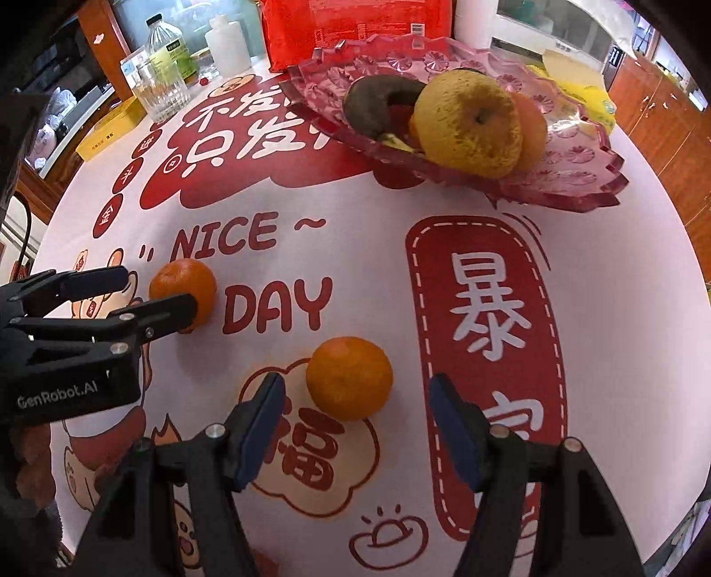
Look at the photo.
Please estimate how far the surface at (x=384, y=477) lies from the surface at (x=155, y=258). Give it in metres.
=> That's roughly 0.223 m.
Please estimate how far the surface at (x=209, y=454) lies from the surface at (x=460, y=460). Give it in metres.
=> That's roughly 0.075 m.
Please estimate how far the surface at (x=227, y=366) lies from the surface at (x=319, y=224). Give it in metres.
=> That's roughly 0.105 m.
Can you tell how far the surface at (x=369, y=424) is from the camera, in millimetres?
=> The surface at (x=369, y=424) sits about 129 mm away.
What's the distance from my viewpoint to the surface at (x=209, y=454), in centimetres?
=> Around 6.1 cm.
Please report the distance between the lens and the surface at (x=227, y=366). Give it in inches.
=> It's 5.6 in away.
